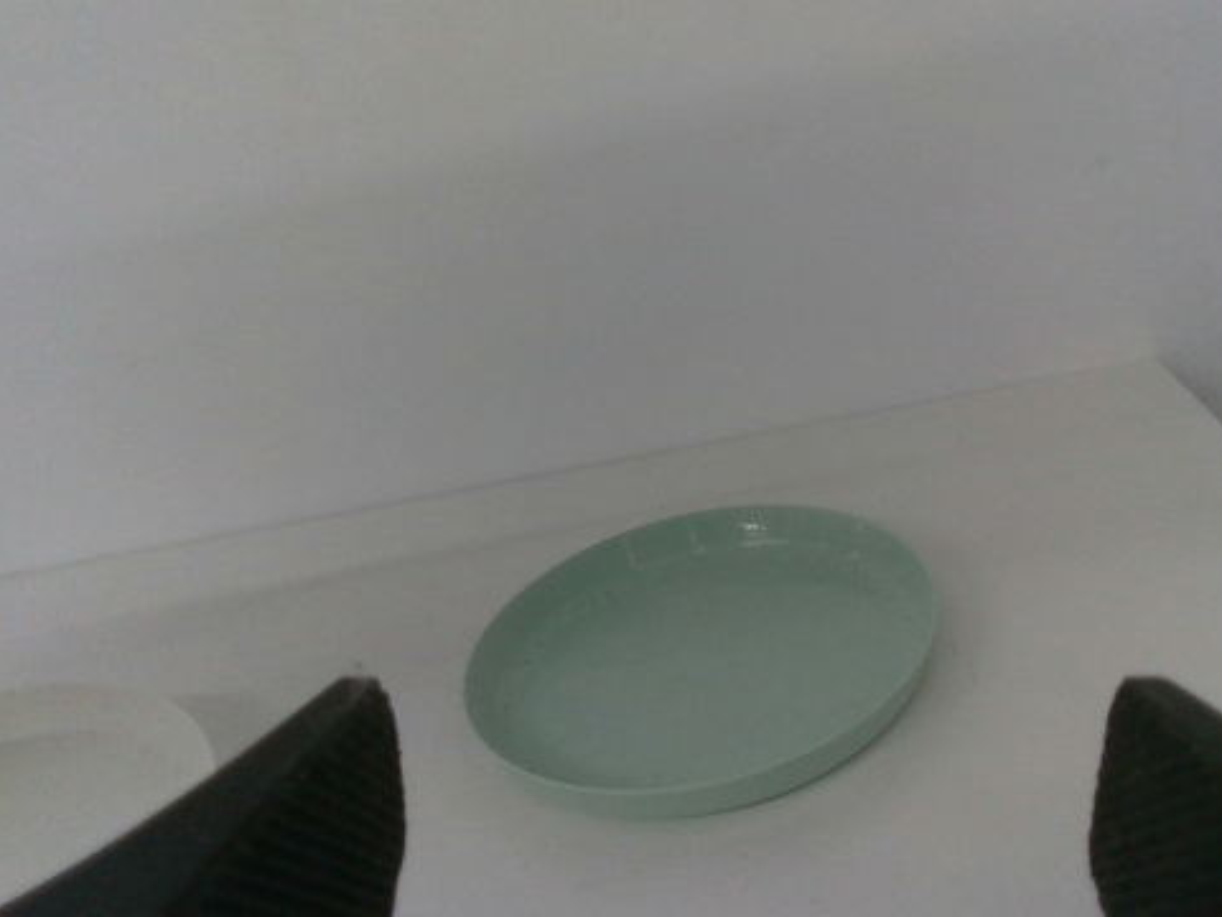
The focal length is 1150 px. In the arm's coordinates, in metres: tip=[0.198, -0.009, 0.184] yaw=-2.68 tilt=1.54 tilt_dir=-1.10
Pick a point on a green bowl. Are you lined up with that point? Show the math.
Green bowl: pixel (701, 661)
Going straight down, the gripper lands: below the image
Offset right in the image ≈ -0.038 m
Offset up in the image ≈ 0.292 m
Image right, in the arm's axes = (cos(yaw), sin(yaw)) = (cos(-2.68), sin(-2.68)) = (-0.895, -0.445)
Image up, in the arm's axes = (-sin(yaw), cos(yaw)) = (0.445, -0.895)
Move = offset right × image right + offset up × image up = -0.038 × (-0.895, -0.445) + 0.292 × (0.445, -0.895) = (0.164, -0.244) m
New position = tip + move = (0.198, -0.009) + (0.164, -0.244) = (0.362, -0.253) m
Length of the move = √(0.164² + (-0.244)²) = 0.294 m
Lined up (within 0.02 m)? 0.294 ≥ 0.02, so no
